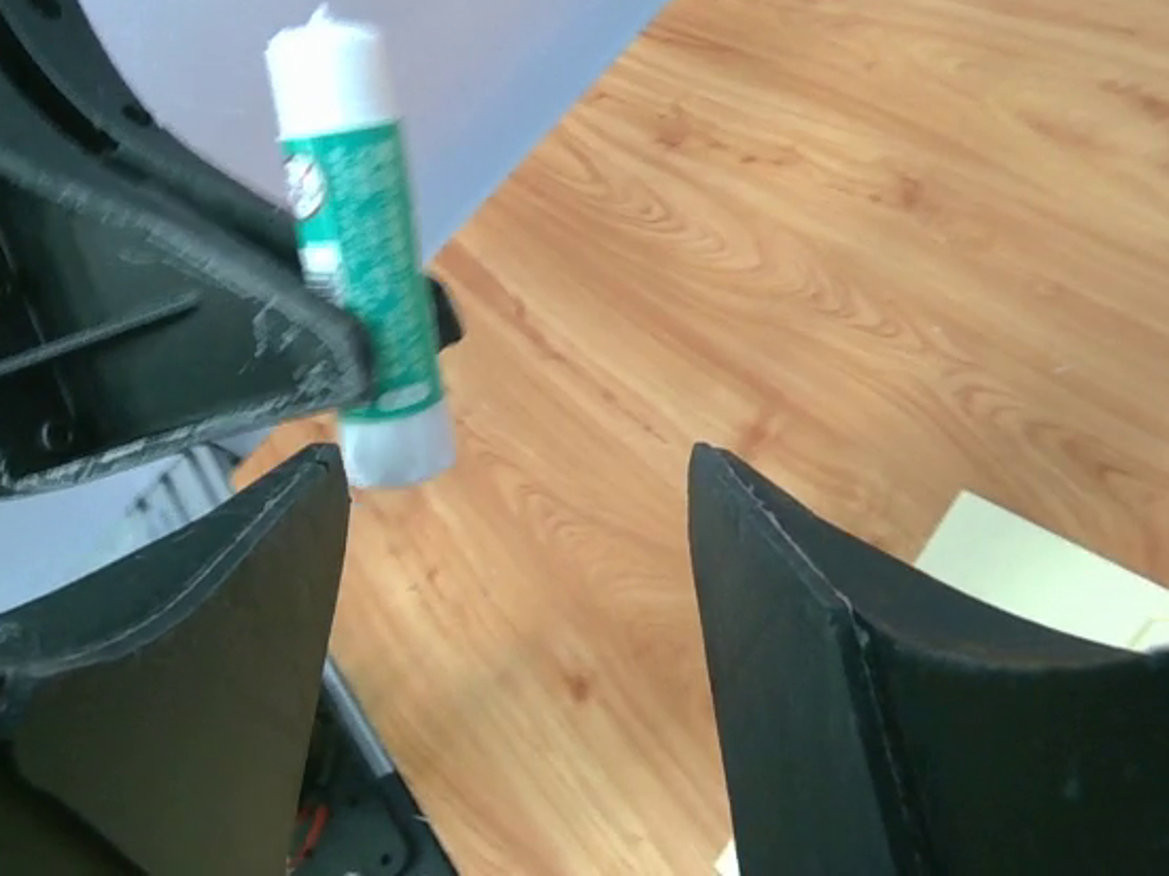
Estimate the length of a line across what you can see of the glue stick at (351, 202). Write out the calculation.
True span ≈ 7.8 cm
Edges: (317, 12), (403, 484)
Span in the image = √((403 − 317)² + (484 − 12)²) = 480 px
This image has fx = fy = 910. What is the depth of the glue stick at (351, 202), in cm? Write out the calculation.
Depth = focal length × true span / span in the image = 910 × 7.8 / 480 = 14.8 cm
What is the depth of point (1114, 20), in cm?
53.7
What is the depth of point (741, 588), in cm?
10.8
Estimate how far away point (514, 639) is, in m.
0.544
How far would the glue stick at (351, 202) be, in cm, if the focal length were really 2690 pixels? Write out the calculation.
Depth = focal length × true span / span in the image = 2690 × 7.8 / 480 = 43.7 cm
